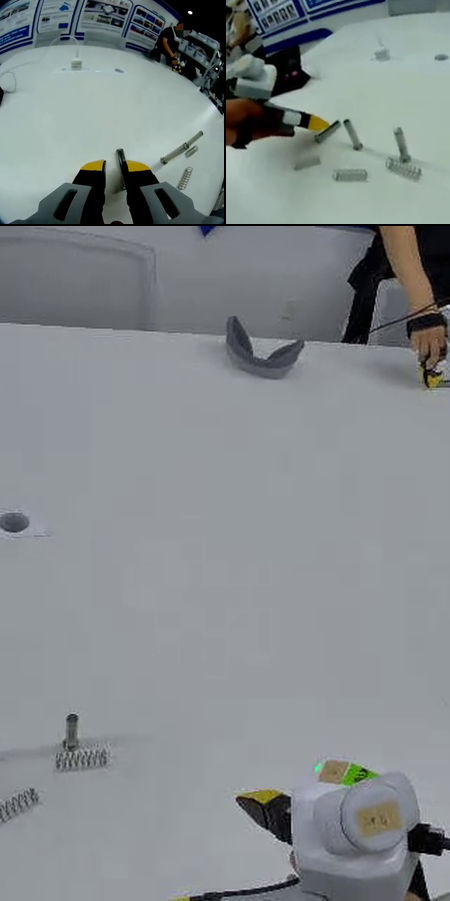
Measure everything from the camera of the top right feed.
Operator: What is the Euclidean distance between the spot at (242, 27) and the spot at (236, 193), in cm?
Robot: 242.7 centimetres
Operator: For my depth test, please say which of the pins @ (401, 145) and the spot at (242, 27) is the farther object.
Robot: the spot at (242, 27)
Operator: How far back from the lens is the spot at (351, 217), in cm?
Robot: 25.4 centimetres
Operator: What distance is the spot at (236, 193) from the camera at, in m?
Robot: 0.385 metres
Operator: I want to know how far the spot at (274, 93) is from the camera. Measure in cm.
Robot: 71.8 centimetres
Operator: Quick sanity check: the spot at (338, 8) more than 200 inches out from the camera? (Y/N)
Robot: N
